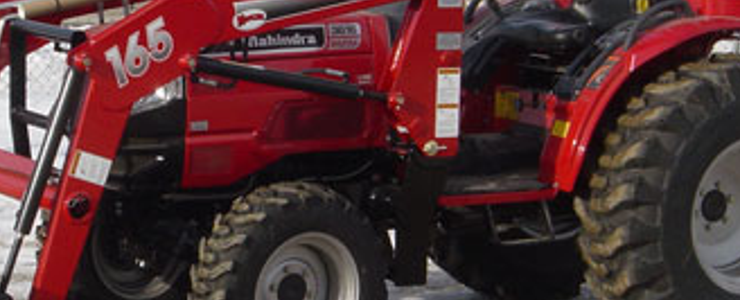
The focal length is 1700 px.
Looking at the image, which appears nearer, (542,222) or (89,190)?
(89,190)

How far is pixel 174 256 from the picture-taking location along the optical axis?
18.7 ft

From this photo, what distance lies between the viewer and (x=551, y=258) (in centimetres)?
704

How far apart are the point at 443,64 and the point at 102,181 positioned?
1312 mm

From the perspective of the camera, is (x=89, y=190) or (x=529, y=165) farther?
(x=529, y=165)

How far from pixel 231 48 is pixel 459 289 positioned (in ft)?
7.12

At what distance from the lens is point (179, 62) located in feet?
17.0

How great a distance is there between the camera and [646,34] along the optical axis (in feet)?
20.1

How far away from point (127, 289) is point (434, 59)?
144cm

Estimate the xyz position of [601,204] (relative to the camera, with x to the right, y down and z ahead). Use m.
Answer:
(0.79, 0.19, 5.87)

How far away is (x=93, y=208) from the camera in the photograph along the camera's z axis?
5.06 metres

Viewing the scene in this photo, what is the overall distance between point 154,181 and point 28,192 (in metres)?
0.60

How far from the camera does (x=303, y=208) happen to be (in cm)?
532

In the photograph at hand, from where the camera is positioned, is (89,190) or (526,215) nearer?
(89,190)

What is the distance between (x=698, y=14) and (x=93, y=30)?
2.43 m

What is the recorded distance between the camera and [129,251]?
6.16 meters

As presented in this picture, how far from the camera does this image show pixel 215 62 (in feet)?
17.3

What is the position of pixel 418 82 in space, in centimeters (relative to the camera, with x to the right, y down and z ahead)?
(16, -23, 572)

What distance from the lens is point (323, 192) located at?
5.41 m

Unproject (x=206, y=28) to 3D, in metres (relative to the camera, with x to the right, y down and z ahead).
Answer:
(-0.50, -0.38, 5.23)

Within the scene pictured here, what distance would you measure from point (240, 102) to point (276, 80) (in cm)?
18
